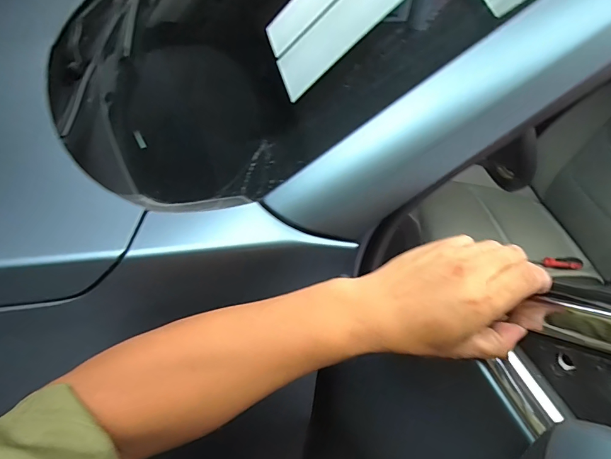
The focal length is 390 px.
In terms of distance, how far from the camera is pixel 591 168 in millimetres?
1109

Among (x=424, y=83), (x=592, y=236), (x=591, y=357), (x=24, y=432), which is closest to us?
(x=24, y=432)

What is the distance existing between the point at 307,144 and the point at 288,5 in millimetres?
899

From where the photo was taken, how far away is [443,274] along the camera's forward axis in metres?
0.267

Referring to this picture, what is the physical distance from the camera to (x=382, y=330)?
0.270 m

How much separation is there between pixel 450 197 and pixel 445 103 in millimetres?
841

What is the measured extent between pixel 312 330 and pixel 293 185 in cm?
15.9

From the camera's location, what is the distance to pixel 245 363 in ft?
0.874

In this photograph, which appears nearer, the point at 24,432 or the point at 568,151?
the point at 24,432

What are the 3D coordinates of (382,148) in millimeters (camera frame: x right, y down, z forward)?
(73, -77, 369)

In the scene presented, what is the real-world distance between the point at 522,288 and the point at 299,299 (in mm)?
152

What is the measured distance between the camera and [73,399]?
0.248 meters

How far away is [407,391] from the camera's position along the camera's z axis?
42.6 centimetres

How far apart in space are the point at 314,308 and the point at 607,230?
3.722 ft

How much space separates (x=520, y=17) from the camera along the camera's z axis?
341mm

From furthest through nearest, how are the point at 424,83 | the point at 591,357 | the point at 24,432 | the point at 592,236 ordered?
the point at 592,236 → the point at 424,83 → the point at 591,357 → the point at 24,432

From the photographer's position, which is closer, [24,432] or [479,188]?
[24,432]

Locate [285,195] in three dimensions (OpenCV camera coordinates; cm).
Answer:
(-2.0, -3.4, 38.5)

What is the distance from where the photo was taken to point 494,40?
0.345m

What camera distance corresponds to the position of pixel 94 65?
2.172ft

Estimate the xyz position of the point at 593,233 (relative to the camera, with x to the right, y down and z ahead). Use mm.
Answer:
(812, 12, 1092)

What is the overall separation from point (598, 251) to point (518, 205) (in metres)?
0.240

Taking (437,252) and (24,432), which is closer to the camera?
(24,432)
